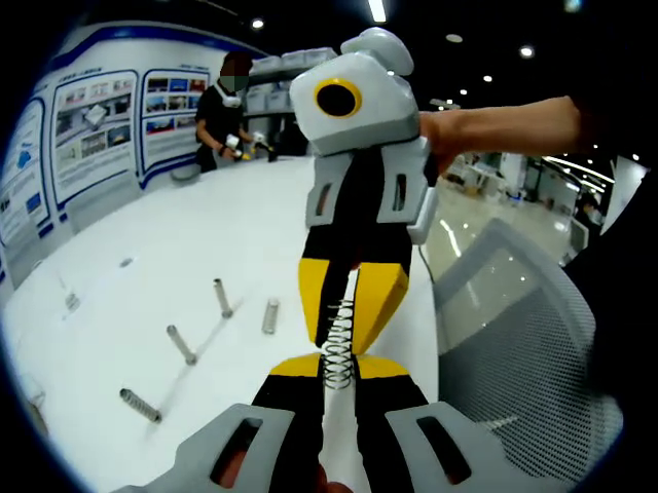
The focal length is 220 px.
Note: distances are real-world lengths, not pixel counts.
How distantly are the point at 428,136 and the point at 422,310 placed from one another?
238 mm

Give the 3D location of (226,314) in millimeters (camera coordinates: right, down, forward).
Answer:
(-138, 81, 251)

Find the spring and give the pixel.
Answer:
[338, 333]

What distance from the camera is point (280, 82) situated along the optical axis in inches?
112.46

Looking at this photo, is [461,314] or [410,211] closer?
[410,211]

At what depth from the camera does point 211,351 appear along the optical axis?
0.204 metres

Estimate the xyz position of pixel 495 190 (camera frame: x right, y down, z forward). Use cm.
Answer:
(430.7, -164.5, 447.5)

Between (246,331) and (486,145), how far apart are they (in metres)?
0.334

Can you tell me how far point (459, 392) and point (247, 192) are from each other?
80.1 cm

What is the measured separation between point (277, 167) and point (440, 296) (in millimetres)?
1157

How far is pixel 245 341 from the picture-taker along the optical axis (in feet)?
0.742

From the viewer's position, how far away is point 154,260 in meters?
0.335

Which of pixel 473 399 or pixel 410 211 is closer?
pixel 410 211

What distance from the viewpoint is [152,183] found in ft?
5.073

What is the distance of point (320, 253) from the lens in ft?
0.399

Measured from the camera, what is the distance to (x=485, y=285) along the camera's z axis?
25.0cm

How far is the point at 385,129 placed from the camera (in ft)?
0.370

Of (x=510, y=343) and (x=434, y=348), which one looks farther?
(x=434, y=348)
